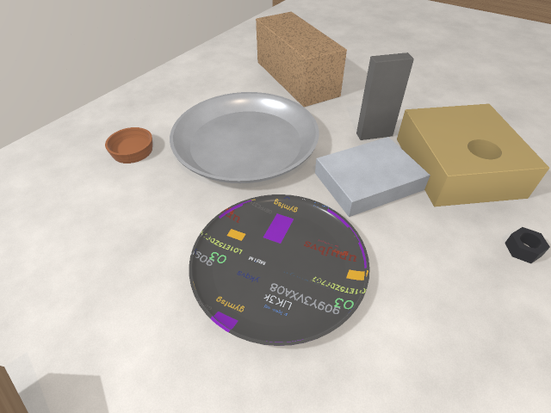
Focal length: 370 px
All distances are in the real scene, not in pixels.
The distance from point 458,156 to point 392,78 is 0.10 meters.
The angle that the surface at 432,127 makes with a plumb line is 90°.
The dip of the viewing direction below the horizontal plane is 47°.
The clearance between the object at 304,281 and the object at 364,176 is 0.01 meters.
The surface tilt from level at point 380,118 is 90°.
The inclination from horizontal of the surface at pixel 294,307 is 0°.
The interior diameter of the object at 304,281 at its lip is 0.14 meters.
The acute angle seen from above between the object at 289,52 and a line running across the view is 63°.
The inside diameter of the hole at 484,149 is 0.03 meters.
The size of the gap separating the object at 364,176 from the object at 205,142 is 0.01 meters.
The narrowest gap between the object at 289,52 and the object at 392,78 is 0.08 meters.
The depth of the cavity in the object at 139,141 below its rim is 0.01 meters.
